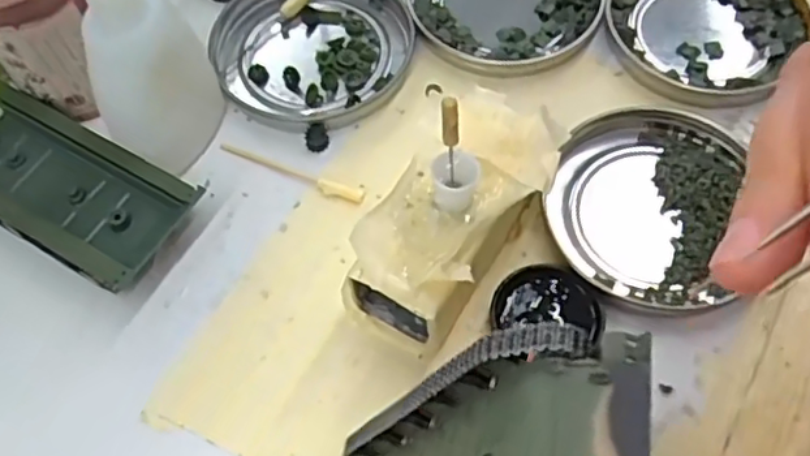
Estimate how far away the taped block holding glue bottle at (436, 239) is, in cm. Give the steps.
Edge pixels: (507, 106), (379, 331)
Actual size ≈ 8.3 cm
Apparent size = √((507 − 379)² + (331 − 106)²) = 259 px
Focal length ≈ 780 px
Distance = focal length × actual size ÷ apparent size = 780 × 8.3 ÷ 259 = 25.0 cm
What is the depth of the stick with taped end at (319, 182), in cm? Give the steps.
Edge pixels: (221, 148), (364, 196)
Actual size ≈ 5.6 cm
Apparent size = √((364 − 221)² + (196 − 148)²) = 151 px
Distance = focal length × actual size ÷ apparent size = 780 × 5.6 ÷ 151 = 28.9 cm
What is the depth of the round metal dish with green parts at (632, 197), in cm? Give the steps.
Edge pixels: (646, 107), (646, 311)
Actual size ≈ 7.2 cm
Apparent size = 311 − 107 = 204 px
Distance = focal length × actual size ÷ apparent size = 780 × 7.2 ÷ 204 = 27.5 cm
